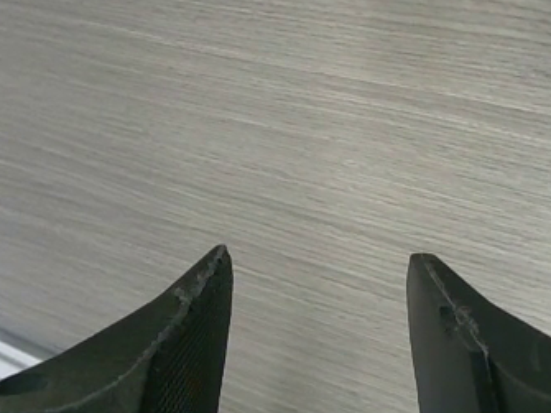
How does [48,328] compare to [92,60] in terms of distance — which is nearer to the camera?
[92,60]

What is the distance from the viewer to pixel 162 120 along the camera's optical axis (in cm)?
32.0

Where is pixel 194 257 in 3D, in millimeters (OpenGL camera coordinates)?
(-42, -27, -352)

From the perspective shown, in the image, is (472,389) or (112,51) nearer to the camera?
(472,389)

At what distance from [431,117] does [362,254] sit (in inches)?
2.98

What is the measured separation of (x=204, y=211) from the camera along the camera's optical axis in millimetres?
333

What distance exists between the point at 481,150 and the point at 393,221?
0.053 metres

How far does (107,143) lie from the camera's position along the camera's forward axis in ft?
1.139

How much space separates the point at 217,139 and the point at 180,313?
207 mm

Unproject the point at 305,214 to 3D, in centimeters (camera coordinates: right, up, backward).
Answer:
(1.4, -0.4, -30.1)

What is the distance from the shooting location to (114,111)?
1.095ft

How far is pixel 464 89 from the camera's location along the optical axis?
9.25 inches

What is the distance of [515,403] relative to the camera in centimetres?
6.6

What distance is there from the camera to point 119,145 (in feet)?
1.126

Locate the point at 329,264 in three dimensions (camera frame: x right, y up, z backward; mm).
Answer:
(26, -27, -306)

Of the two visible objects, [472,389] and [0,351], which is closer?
[472,389]

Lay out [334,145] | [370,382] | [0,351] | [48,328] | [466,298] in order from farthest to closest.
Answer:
1. [0,351]
2. [48,328]
3. [370,382]
4. [334,145]
5. [466,298]

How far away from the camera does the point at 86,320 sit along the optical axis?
0.429m

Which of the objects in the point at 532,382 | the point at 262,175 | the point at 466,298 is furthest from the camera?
the point at 262,175

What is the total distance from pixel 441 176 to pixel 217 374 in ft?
0.508

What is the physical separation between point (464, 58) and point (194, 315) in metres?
0.164

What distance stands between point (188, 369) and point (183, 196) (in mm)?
238

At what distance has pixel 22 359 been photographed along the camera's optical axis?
495 mm
